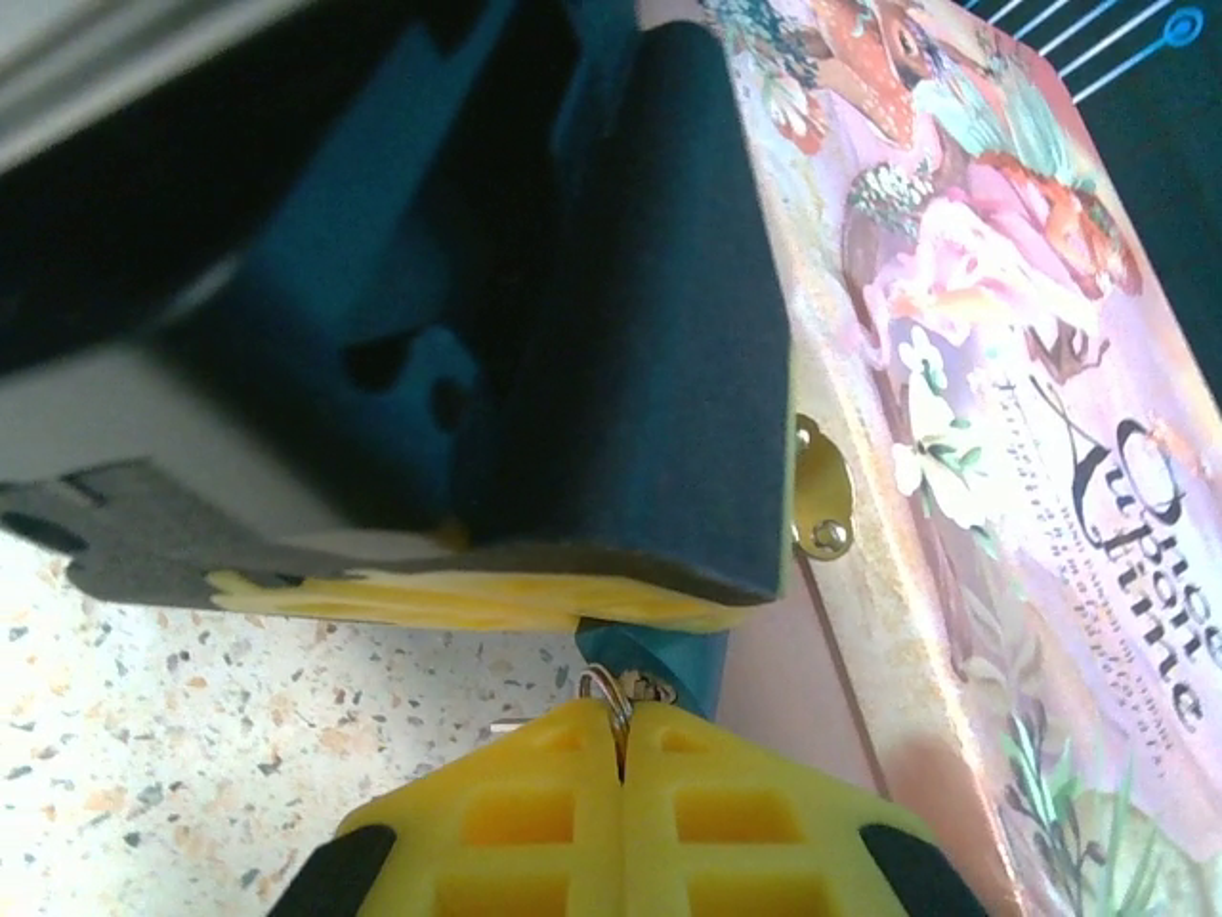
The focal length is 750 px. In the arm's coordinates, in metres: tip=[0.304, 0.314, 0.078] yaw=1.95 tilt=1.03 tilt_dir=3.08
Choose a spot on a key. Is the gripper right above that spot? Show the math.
Key: at (608, 688)
Spot straight below the gripper: (424, 766)
Gap right in the picture ≈ -0.005 m (measured parallel to the ground, though from here the point appears right of the landing spot)
Gap up in the picture ≈ 0.006 m
Picture right, in the arm's axes = (cos(yaw), sin(yaw)) = (cos(1.95), sin(1.95)) = (-0.370, 0.929)
Picture up, in the arm's axes = (-sin(yaw), cos(yaw)) = (-0.929, -0.370)
Move = gap right × picture right + gap up × picture up = -0.005 × (-0.370, 0.929) + 0.006 × (-0.929, -0.370) = (-0.004, -0.007) m
New position = tip + move = (0.304, 0.314) + (-0.004, -0.007) = (0.300, 0.307) m
Distance to move = √((-0.004)² + (-0.007)²) = 0.008 m
Lined up (within 0.02 m)? 0.008 < 0.02, so yes
